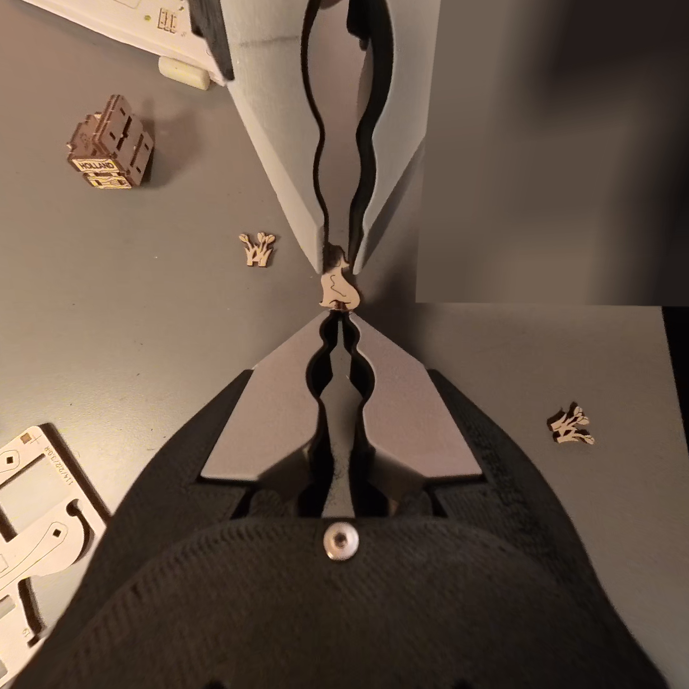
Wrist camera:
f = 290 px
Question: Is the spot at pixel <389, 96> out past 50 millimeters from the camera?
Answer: yes

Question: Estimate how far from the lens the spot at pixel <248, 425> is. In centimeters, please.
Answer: 7.6 centimeters

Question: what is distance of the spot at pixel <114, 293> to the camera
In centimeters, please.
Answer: 15.9 centimeters

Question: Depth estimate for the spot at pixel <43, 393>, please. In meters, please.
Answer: 0.151 meters

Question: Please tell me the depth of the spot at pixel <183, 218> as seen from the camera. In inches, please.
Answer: 6.5 inches

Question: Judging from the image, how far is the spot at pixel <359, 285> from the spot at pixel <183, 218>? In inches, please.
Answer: 4.3 inches

